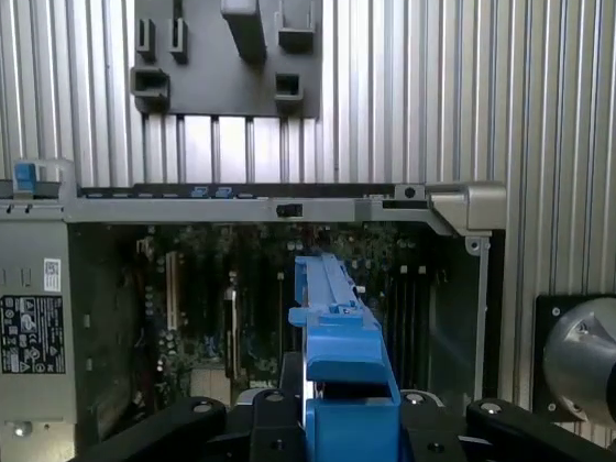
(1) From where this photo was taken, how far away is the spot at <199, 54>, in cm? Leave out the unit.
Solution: 47
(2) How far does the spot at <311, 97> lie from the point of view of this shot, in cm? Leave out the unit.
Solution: 49
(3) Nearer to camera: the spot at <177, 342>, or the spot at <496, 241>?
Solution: spot at <496, 241>
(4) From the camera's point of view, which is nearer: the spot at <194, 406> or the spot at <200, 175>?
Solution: spot at <194, 406>
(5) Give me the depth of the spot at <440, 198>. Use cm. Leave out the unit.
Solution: 34
